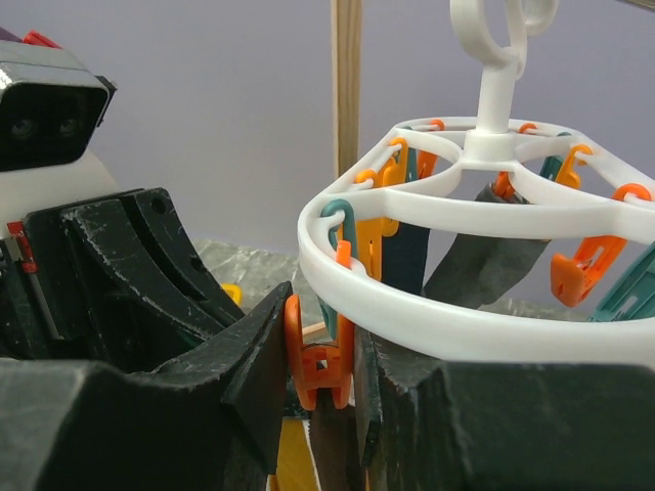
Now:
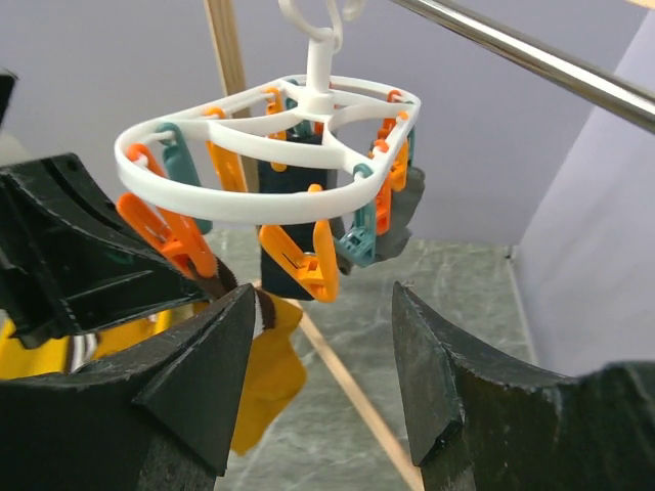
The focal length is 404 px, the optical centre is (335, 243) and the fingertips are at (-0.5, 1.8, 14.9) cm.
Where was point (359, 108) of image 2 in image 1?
[526, 148]
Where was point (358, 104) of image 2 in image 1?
[524, 143]
